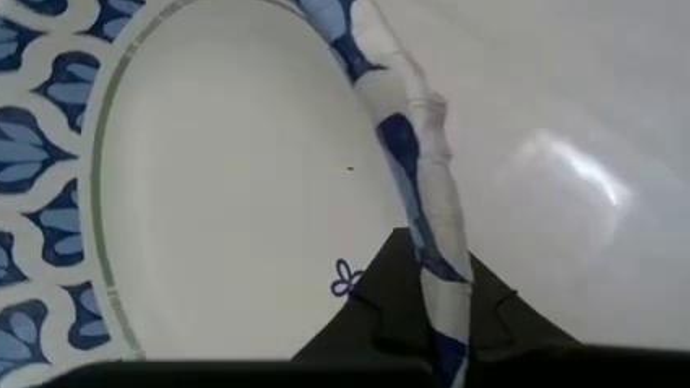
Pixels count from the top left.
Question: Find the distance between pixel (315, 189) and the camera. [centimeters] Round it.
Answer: about 14 cm

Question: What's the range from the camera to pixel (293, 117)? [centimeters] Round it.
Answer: about 14 cm

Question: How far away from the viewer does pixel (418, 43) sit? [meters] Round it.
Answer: about 0.41 m

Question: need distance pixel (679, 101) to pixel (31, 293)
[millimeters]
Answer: about 384 mm

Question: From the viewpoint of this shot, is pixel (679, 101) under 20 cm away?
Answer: no

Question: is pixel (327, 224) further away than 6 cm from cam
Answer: yes

